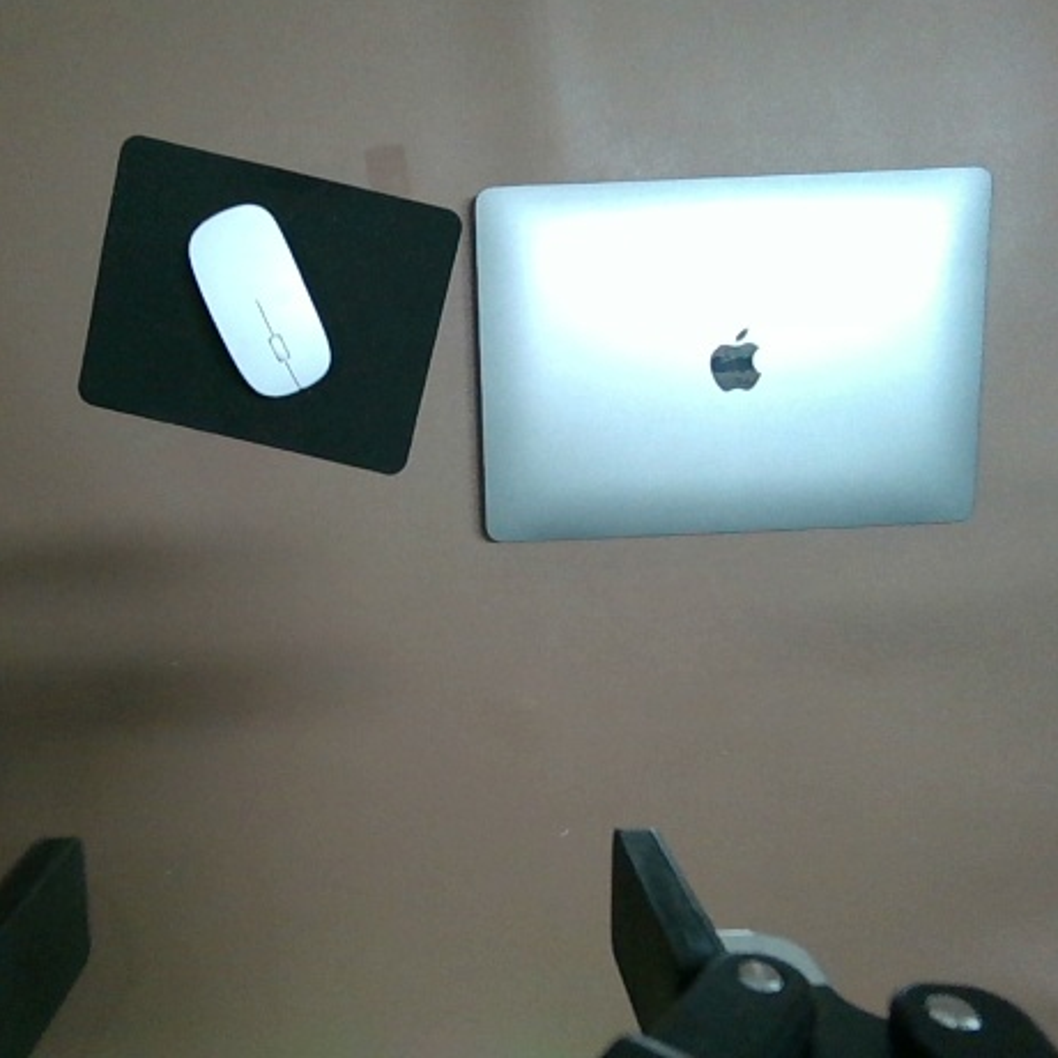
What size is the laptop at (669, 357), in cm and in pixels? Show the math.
Physical span: about 30.2 cm
Endpoints: (481, 365), (980, 344)
Span in the image = sqrt((980 - 481)^2 + (365 - 344)^2) = 499 px
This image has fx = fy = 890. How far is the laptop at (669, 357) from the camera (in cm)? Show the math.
Distance = focal length * physical span / span in the image = 890 * 30.2 / 499 = 53.9 cm
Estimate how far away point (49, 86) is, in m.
0.52
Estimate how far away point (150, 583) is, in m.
0.57
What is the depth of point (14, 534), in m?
0.56
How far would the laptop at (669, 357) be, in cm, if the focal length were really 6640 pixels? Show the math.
Distance = focal length * physical span / span in the image = 6640 * 30.2 / 499 = 401.9 cm
